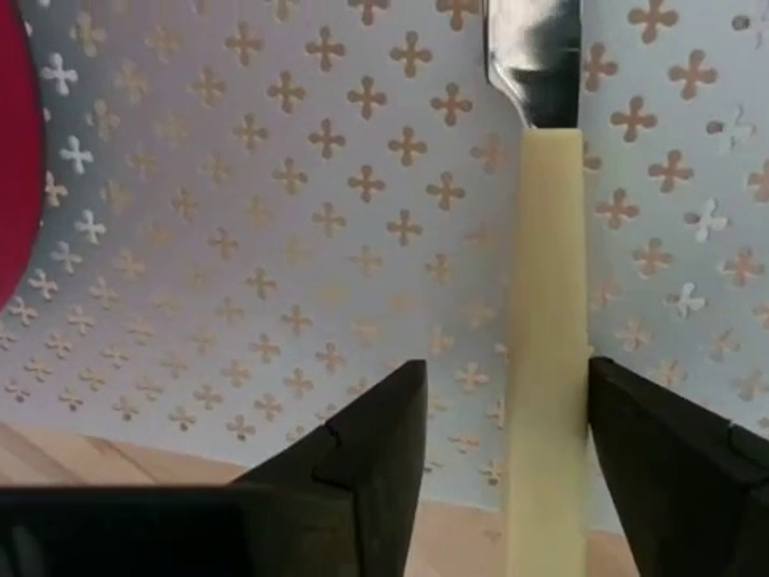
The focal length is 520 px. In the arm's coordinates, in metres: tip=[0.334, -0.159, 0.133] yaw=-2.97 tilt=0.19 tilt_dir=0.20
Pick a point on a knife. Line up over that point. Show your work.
Knife: pixel (545, 343)
Going straight down, the gripper lands at: (505, 378)
Offset right in the image ≈ 0.007 m
Offset up in the image ≈ 0.013 m
Image right, in the arm's axes = (cos(yaw), sin(yaw)) = (cos(-2.97), sin(-2.97)) = (-0.985, -0.171)
Image up, in the arm's axes = (-sin(yaw), cos(yaw)) = (0.171, -0.985)
Move = offset right × image right + offset up × image up = 0.007 × (-0.985, -0.171) + 0.013 × (0.171, -0.985) = (-0.005, -0.014) m
New position = tip + move = (0.334, -0.159) + (-0.005, -0.014) = (0.329, -0.173) m
Length of the move = √((-0.005)² + (-0.014)²) = 0.015 m
Already lined up (within 0.02 m)? 0.015 < 0.02, so yes
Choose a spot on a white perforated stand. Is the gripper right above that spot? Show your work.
White perforated stand: pixel (263, 241)
Going straight down, the gripper lands at: (505, 378)
Offset right in the image ≈ -0.052 m
Offset up in the image ≈ 0.027 m
Image right, in the arm's axes = (cos(yaw), sin(yaw)) = (cos(-2.97), sin(-2.97)) = (-0.985, -0.171)
Image up, in the arm's axes = (-sin(yaw), cos(yaw)) = (0.171, -0.985)
Move = offset right × image right + offset up × image up = -0.052 × (-0.985, -0.171) + 0.027 × (0.171, -0.985) = (0.056, -0.018) m
New position = tip + move = (0.334, -0.159) + (0.056, -0.018) = (0.390, -0.177) m
Length of the move = √(0.056² + (-0.018)²) = 0.059 m
Lined up (within 0.02 m)? 0.059 ≥ 0.02, so no
